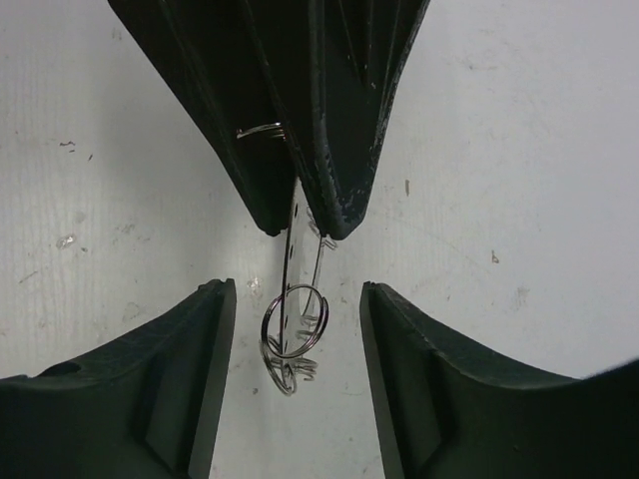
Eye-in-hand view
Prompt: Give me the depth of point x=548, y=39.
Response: ~39.3 centimeters

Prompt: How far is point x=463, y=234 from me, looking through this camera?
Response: ~34.6 centimeters

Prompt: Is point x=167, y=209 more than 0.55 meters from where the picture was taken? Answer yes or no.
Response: no

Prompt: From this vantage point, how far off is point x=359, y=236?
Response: ~32.0 centimeters

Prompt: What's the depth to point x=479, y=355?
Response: ~8.4 centimeters

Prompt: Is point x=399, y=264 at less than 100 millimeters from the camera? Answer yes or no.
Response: no

